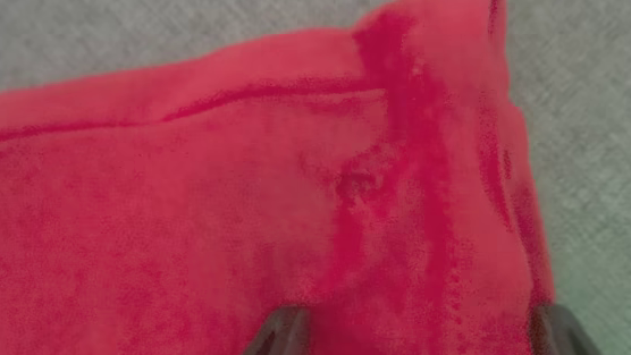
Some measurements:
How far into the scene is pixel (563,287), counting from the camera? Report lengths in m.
0.094 m
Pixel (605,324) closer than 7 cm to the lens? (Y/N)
N
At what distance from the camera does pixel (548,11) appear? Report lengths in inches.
4.2 in
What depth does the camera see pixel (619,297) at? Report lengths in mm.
93 mm
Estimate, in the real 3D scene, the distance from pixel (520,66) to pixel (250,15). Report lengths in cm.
5.1 cm
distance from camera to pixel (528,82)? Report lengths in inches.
4.0 in
